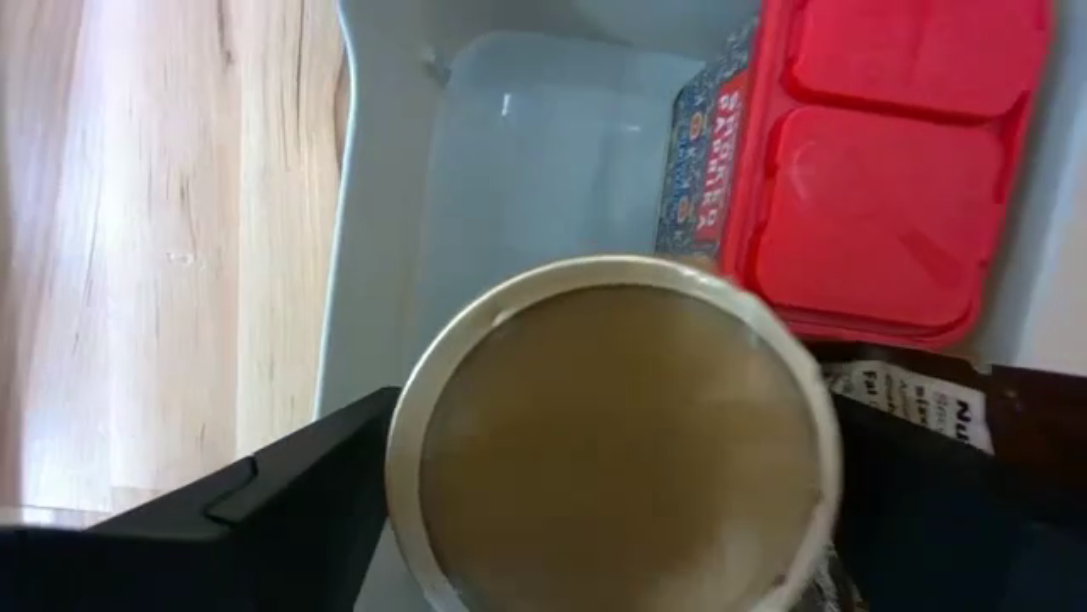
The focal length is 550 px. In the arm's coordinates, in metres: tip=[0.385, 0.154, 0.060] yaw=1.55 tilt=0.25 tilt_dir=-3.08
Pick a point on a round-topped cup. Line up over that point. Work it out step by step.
Round-topped cup: at (612, 444)
Where the gripper would land: (599, 407)
Gap right in the picture ≈ 0.000 m
Gap up in the picture ≈ 0.002 m
Picture right, in the arm's axes = (cos(yaw), sin(yaw)) = (cos(1.55), sin(1.55)) = (0.021, 1.000)
Picture up, in the arm's axes = (-sin(yaw), cos(yaw)) = (-1.000, 0.021)
Move = gap right · picture right + gap up · picture up = 0.000 · (0.021, 1.000) + 0.002 · (-1.000, 0.021) = (-0.002, 0.000) m
Target = tip + move = (0.385, 0.154) + (-0.002, 0.000) = (0.383, 0.154) m
Distance to move = √((-0.002)² + 0.000²) = 0.002 m
Already lined up (within 0.02 m)? 0.002 < 0.02, so yes
